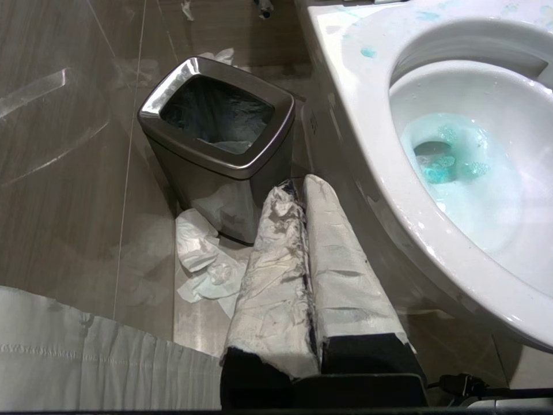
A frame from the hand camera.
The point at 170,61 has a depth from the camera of 0.95 m.
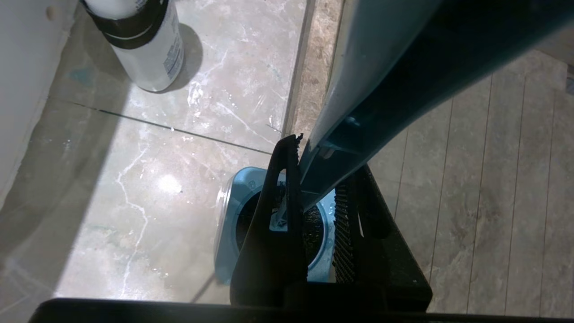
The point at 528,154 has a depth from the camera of 0.55 m.
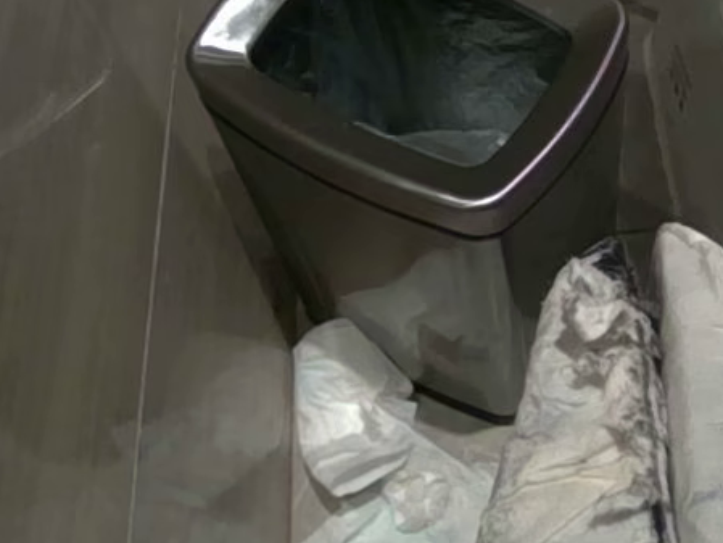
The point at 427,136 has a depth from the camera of 0.78 m.
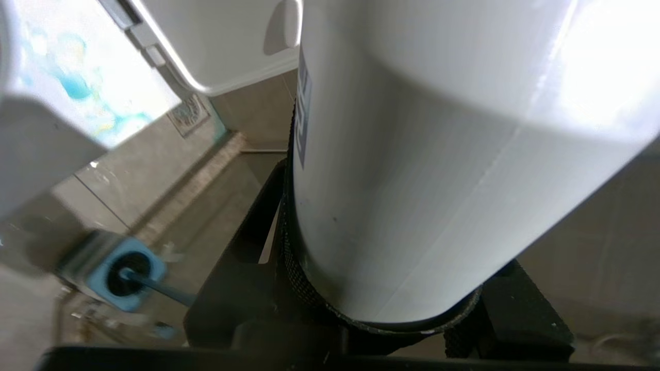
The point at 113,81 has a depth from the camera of 0.33 m.
